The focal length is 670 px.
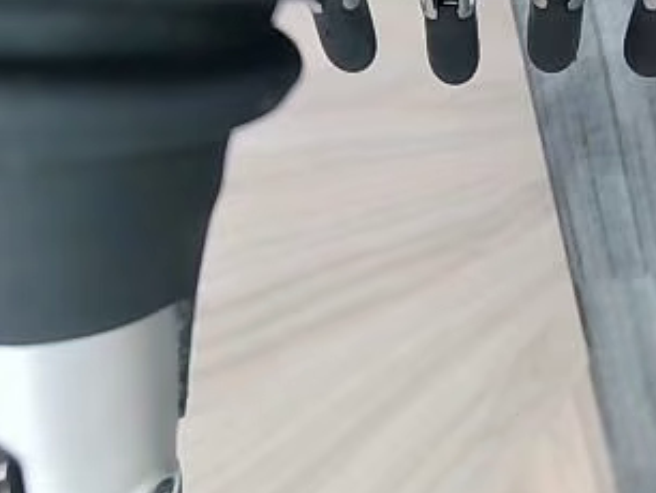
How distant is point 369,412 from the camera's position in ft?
1.046

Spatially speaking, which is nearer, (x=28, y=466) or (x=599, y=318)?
(x=28, y=466)

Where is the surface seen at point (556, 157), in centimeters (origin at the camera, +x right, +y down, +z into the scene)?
(21.9, -8.5, 61.8)

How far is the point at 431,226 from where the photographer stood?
1.303 ft

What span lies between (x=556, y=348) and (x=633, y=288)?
0.110 metres

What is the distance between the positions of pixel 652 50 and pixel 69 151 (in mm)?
153

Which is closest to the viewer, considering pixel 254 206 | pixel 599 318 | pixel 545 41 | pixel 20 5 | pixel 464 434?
pixel 20 5

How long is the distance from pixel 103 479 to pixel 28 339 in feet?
0.062

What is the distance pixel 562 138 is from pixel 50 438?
2.004 feet

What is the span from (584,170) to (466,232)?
9.10 inches

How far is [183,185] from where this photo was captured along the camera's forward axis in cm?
6.2

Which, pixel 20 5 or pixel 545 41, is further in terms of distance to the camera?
pixel 545 41

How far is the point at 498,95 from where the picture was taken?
55.2 centimetres

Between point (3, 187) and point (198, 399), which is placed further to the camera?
point (198, 399)

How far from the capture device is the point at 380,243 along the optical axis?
0.345 meters

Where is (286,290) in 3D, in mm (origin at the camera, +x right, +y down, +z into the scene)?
(-17, 18, 282)

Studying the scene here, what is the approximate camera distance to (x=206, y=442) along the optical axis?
24.2cm

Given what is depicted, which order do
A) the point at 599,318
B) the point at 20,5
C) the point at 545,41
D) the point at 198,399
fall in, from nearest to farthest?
the point at 20,5 → the point at 545,41 → the point at 198,399 → the point at 599,318

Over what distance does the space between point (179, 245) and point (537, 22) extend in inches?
5.55

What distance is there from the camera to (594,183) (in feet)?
1.989

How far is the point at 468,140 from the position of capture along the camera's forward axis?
47.8cm

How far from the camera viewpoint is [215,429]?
244mm

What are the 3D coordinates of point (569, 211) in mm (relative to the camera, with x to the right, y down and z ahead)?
(233, -34, 625)
